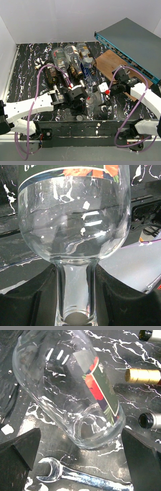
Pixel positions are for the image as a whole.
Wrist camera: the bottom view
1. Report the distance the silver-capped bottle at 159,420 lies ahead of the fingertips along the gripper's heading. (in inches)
2.5 in
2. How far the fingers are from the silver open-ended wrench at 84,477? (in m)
0.158 m
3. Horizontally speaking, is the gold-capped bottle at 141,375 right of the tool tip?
yes
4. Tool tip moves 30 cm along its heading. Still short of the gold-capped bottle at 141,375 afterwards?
no
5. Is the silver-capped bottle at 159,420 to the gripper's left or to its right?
right
